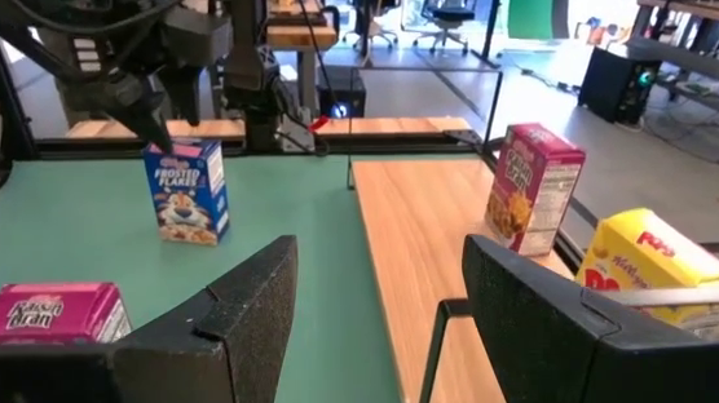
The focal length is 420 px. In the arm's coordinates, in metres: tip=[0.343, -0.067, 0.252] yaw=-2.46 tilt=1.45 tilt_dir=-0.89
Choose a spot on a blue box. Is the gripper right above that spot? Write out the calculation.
Blue box: pixel (188, 184)
Where the gripper would land: below the image
Offset right in the image ~ -0.186 m
Offset up in the image ~ 0.320 m
Image right, in the arm's axes = (cos(yaw), sin(yaw)) = (cos(-2.46), sin(-2.46)) = (-0.777, -0.630)
Image up, in the arm's axes = (-sin(yaw), cos(yaw)) = (0.630, -0.777)
Move = offset right * image right + offset up * image up = -0.186 * (-0.777, -0.630) + 0.320 * (0.630, -0.777) = (0.346, -0.131) m
Goal = tip + move = (0.343, -0.067) + (0.346, -0.131) = (0.689, -0.198) m
Distance to move = sqrt(0.346**2 + (-0.131)**2) = 0.370 m
Lined up (within 0.02 m)? 0.370 >= 0.02, so no
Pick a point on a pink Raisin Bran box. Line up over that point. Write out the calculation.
Pink Raisin Bran box: pixel (541, 160)
Where the gripper would land: below the image
Offset right in the image ~ 0.163 m
Offset up in the image ~ 0.262 m
Image right, in the arm's axes = (cos(yaw), sin(yaw)) = (cos(-2.46), sin(-2.46)) = (-0.777, -0.630)
Image up, in the arm's axes = (-sin(yaw), cos(yaw)) = (0.630, -0.777)
Move = offset right * image right + offset up * image up = 0.163 * (-0.777, -0.630) + 0.262 * (0.630, -0.777) = (0.038, -0.306) m
Goal = tip + move = (0.343, -0.067) + (0.038, -0.306) = (0.381, -0.373) m
Distance to move = sqrt(0.038**2 + (-0.306)**2) = 0.308 m
Lined up before the move (within 0.02 m)? 0.308 >= 0.02, so no
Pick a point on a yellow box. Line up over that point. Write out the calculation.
Yellow box: pixel (642, 257)
Where the gripper would land: below the image
Offset right in the image ~ 0.173 m
Offset up in the image ~ 0.121 m
Image right, in the arm's axes = (cos(yaw), sin(yaw)) = (cos(-2.46), sin(-2.46)) = (-0.777, -0.630)
Image up, in the arm's axes = (-sin(yaw), cos(yaw)) = (0.630, -0.777)
Move = offset right * image right + offset up * image up = 0.173 * (-0.777, -0.630) + 0.121 * (0.630, -0.777) = (-0.058, -0.203) m
Goal = tip + move = (0.343, -0.067) + (-0.058, -0.203) = (0.285, -0.270) m
Distance to move = sqrt((-0.058)**2 + (-0.203)**2) = 0.211 m
Lined up before the move (within 0.02 m)? 0.211 >= 0.02, so no
